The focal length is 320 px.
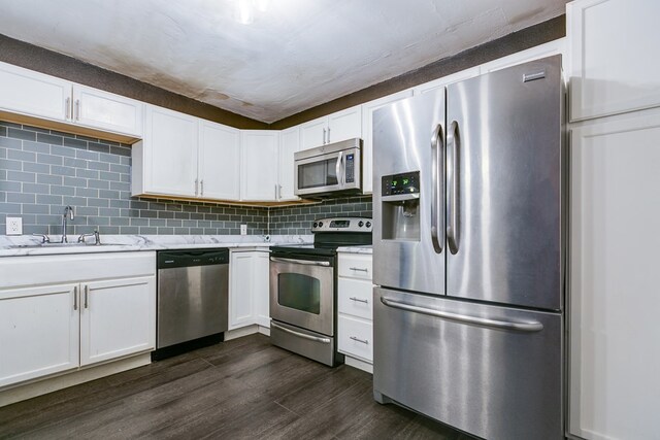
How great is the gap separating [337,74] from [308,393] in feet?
7.98

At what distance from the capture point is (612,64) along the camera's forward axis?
4.48 ft

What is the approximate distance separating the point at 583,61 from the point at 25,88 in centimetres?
322

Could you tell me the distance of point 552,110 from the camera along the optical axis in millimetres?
1335

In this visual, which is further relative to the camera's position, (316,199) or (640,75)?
(316,199)

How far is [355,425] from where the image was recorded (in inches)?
66.3

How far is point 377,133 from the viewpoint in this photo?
1.91 m

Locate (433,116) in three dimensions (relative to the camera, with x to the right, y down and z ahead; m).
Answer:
(0.53, -0.53, 1.66)

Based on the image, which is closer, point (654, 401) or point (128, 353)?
point (654, 401)

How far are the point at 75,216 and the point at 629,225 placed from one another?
344 centimetres

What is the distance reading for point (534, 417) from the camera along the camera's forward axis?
1.34 meters

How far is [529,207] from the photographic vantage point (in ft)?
4.50

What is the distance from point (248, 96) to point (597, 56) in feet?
8.82

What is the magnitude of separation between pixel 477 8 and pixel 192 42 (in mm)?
1876

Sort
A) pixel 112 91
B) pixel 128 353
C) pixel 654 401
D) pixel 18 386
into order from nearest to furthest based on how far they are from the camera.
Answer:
1. pixel 654 401
2. pixel 18 386
3. pixel 128 353
4. pixel 112 91

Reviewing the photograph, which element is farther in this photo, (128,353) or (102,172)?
(102,172)

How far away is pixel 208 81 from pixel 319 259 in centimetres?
185

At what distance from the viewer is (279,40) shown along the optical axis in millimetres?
2250

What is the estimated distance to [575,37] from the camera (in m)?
1.45

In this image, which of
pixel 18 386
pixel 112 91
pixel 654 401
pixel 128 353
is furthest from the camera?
pixel 112 91

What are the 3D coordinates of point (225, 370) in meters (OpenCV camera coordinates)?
(-0.75, 1.07, 2.32)

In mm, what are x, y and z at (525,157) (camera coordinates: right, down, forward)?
(833, -268, 1384)

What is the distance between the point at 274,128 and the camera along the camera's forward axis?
391cm
